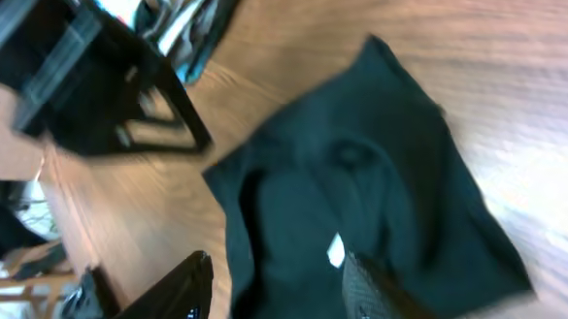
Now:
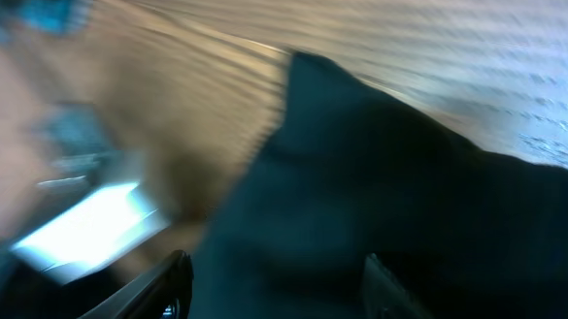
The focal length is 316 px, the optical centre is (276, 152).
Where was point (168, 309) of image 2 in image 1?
on the gripper
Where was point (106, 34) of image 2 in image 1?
[213, 84]
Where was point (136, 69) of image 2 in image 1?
[229, 106]
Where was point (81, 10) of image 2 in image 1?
[199, 69]
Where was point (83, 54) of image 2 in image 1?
[197, 94]
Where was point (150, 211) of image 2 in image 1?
moved
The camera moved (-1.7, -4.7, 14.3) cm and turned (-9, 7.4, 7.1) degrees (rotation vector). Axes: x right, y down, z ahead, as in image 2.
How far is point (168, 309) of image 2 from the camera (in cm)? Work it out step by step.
In image 1: it moves with the camera, so can't triangulate
Depth by eye ≈ 7.7 cm
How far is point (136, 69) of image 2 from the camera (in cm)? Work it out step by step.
In image 1: (229, 106)
Lens distortion: small
Without the rotation = (229, 106) rotated by (9, -7.4, -7.1) degrees = (175, 61)
Parallax in x = 175 − 136 = 39 px
Pixels from centre = 175 − 276 = -101 px
Depth = (focal length × move right − pixels from centre × move ahead) / parallax = (316 × (-1.7) − (-101) × 14.3) / 39 = (-537.2 − (-1444.3)) / 39 = 907.1 / 39 = 23.3 cm
